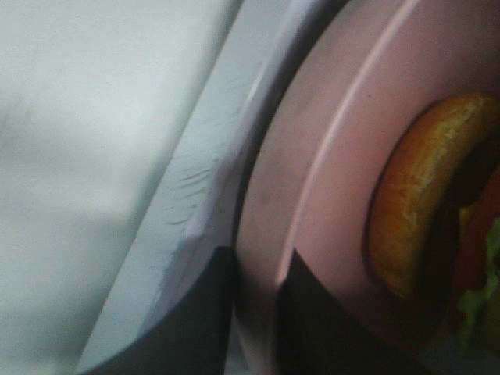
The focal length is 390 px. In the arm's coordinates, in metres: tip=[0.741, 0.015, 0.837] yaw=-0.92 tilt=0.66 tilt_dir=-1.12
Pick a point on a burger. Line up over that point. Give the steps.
Burger: at (422, 187)
Going straight down, the gripper lands at: (204, 231)
Error right in the picture ≈ 0.092 m
Error up in the picture ≈ 0.000 m
Picture right, in the arm's axes = (cos(yaw), sin(yaw)) = (cos(-0.92), sin(-0.92)) = (0.606, -0.796)
Picture up, in the arm's axes = (-sin(yaw), cos(yaw)) = (0.796, 0.606)
Move = error right * picture right + error up * picture up = 0.092 * (0.606, -0.796) + 0.000 * (0.796, 0.606) = (0.056, -0.073) m
Target = tip + move = (0.741, 0.015) + (0.056, -0.073) = (0.797, -0.058) m
Length of the move = sqrt(0.056^2 + (-0.073)^2) = 0.092 m
Lined up before the move (within 0.02 m)? 0.092 >= 0.02, so no
